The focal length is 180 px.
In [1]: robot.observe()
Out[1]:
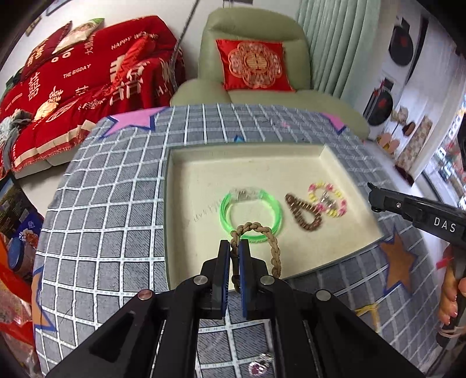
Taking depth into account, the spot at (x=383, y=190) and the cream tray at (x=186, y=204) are 23.7 cm apart.
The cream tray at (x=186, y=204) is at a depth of 23.4 cm.
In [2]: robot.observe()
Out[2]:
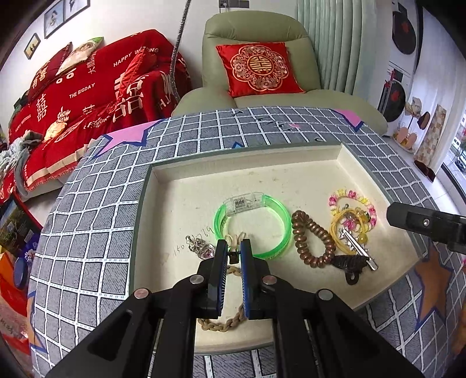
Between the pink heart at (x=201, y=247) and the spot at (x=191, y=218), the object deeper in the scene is the spot at (x=191, y=218).
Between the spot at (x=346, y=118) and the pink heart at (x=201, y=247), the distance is 49.2 cm.
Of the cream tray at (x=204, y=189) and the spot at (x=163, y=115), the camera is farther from the spot at (x=163, y=115).
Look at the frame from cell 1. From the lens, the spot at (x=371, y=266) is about 19.9 cm away.
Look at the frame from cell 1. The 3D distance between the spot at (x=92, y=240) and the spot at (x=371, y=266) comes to 40.3 cm.
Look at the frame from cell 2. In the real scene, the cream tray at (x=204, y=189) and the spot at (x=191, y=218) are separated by 4.5 cm, point to point.
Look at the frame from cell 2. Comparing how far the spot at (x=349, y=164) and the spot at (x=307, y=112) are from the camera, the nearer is the spot at (x=349, y=164).
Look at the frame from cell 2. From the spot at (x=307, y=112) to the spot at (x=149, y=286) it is 47.3 cm.
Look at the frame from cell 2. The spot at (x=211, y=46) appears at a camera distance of 78.6 cm.
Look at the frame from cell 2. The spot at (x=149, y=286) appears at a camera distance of 13.8 cm.
